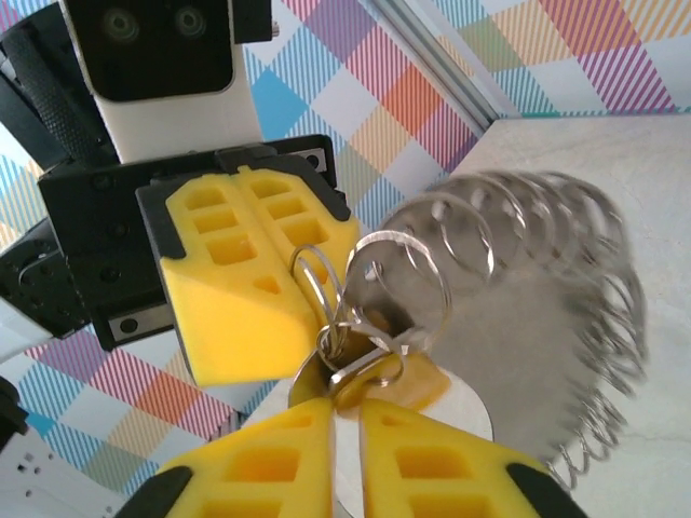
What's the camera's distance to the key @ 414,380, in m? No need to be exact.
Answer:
0.09
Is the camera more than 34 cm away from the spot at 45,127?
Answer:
no
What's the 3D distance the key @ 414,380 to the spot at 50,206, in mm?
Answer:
113
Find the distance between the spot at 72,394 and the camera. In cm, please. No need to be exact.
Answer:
73
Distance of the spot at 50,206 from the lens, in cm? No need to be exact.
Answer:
12
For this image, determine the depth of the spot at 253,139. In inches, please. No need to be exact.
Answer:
6
